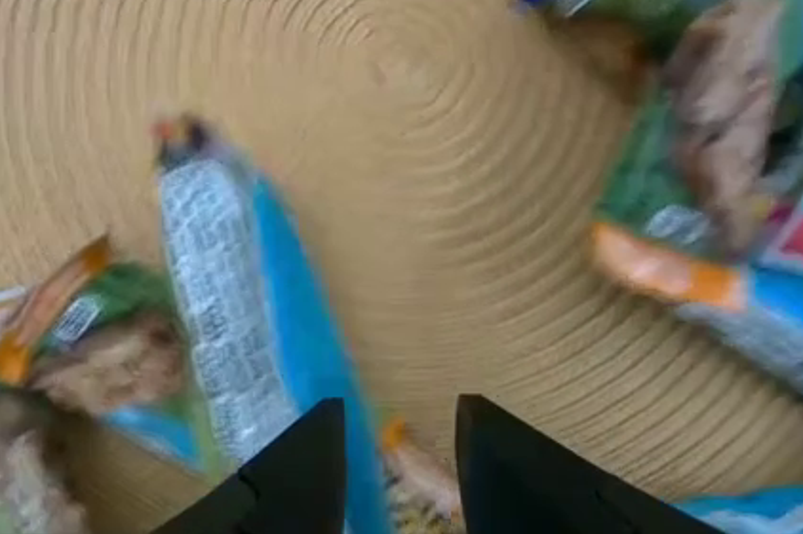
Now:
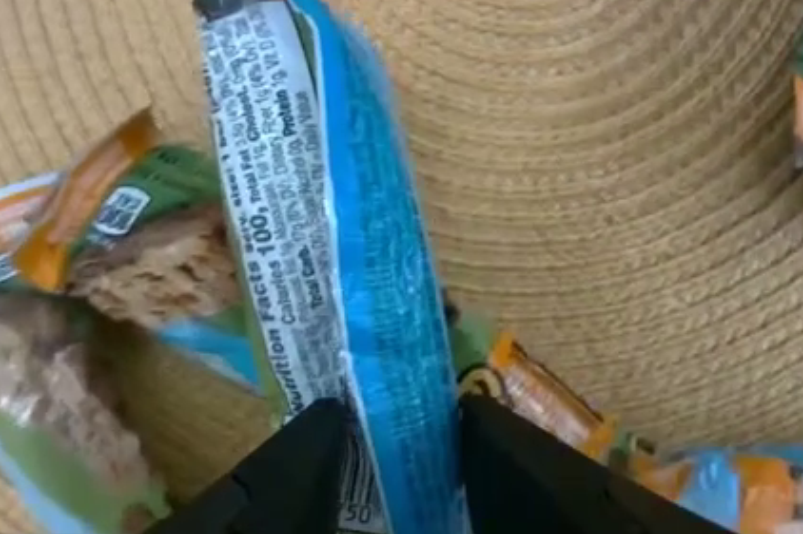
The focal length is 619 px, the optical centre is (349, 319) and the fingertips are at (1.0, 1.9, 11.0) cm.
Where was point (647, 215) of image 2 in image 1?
[505, 321]
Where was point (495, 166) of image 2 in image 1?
[386, 279]
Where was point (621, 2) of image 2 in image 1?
[478, 157]
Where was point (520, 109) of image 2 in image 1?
[403, 236]
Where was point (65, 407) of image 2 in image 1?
[23, 483]
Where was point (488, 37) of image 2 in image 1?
[376, 180]
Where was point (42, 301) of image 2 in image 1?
[6, 395]
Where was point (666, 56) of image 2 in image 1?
[515, 196]
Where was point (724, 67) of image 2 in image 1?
[559, 205]
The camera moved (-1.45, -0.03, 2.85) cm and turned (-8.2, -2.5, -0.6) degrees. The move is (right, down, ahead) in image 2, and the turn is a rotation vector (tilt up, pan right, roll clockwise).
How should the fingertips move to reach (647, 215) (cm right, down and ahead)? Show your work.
Match in image 1: (505, 321)
Lens distortion: small
Without the rotation = (505, 321) rotated by (8.2, 2.5, 0.6) degrees = (536, 233)
Parallax in x = 536 − 647 = -111 px
Pixels from centre = 536 − 349 = 187 px
Depth = (focal length × move right − pixels from centre × move ahead) ÷ parallax = (619 × (-1.45) − 187 × 2.85) ÷ (-111) = (-897.55 − 532.95) ÷ (-111) = -1430.5 ÷ (-111) = 12.9 cm
Right of the camera = (x − centre x) × depth ÷ focal length = (647 − 349) × 12.9 ÷ 619 = 6.2 cm
Down from the camera = (y − centre y) × depth ÷ focal length = (215 − 319) × 12.9 ÷ 619 = -2.2 cm
From the fingertips = (right, down, depth) − fingertips = (6.2, -2.2, 12.9) − (1.0, 1.9, 11.0) = (5.2, -4.1, 1.9) cm
Between the fingers? no
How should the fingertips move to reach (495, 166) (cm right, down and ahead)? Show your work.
Match in image 1: (386, 279)
Lens distortion: small
Without the rotation = (386, 279) rotated by (8.2, 2.5, 0.6) degrees = (415, 189)
Parallax in x = 415 − 495 = -80 px
Pixels from centre = 415 − 349 = 66 px
Depth = (focal length × move right − pixels from centre × move ahead) ÷ parallax = (619 × (-1.45) − 66 × 2.85) ÷ (-80) = (-897.55 − 188.1) ÷ (-80) = -1085.65 ÷ (-80) = 13.6 cm
Right of the camera = (x − centre x) × depth ÷ focal length = (495 − 349) × 13.6 ÷ 619 = 3.2 cm
Down from the camera = (y − centre y) × depth ÷ focal length = (166 − 319) × 13.6 ÷ 619 = -3.4 cm
From the fingertips = (right, down, depth) − fingertips = (3.2, -3.4, 13.6) − (1.0, 1.9, 11.0) = (2.2, -5.3, 2.6) cm
Between the fingers? no
